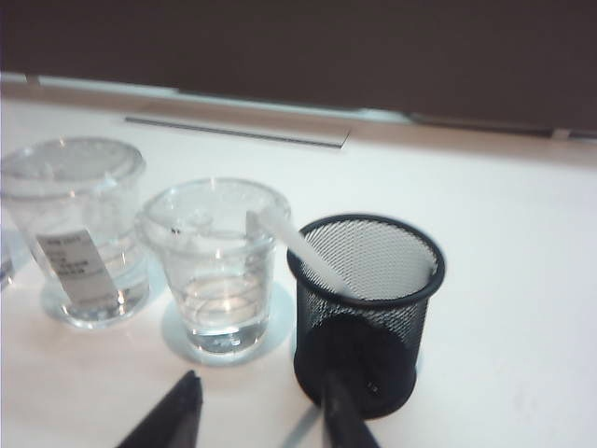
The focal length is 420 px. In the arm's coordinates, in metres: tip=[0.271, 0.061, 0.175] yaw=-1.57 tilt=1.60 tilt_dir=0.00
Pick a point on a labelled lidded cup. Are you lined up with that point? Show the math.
Labelled lidded cup: pixel (76, 234)
Spot straight below the gripper: below the picture
Error right in the picture ≈ -0.137 m
Error up in the picture ≈ 0.162 m
Picture right, in the arm's axes = (cos(yaw), sin(yaw)) = (cos(-1.57), sin(-1.57)) = (0.001, -1.000)
Picture up, in the arm's axes = (-sin(yaw), cos(yaw)) = (1.000, 0.001)
Move = error right · picture right + error up · picture up = -0.137 · (0.001, -1.000) + 0.162 · (1.000, 0.001) = (0.162, 0.137) m
Target = tip + move = (0.271, 0.061) + (0.162, 0.137) = (0.433, 0.198) m
Length of the move = √(0.162² + 0.137²) = 0.212 m
Lined up (within 0.02 m)? 0.212 ≥ 0.02, so no
